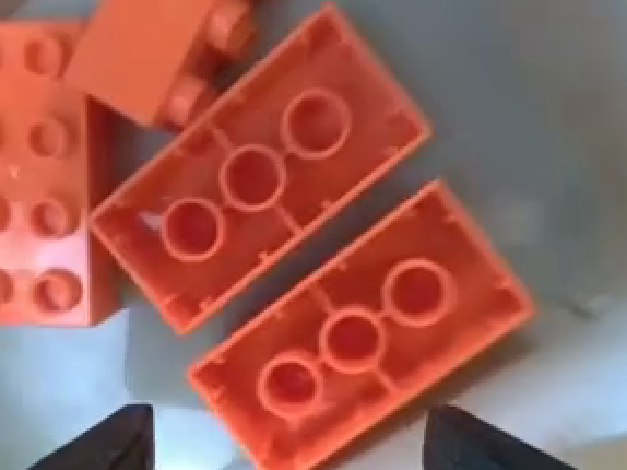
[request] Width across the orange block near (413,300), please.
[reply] I'd estimate 0.031 metres.
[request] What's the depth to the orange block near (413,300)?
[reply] About 0.142 metres from the camera.
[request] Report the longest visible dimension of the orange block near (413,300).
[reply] Best guess, 0.064 metres.
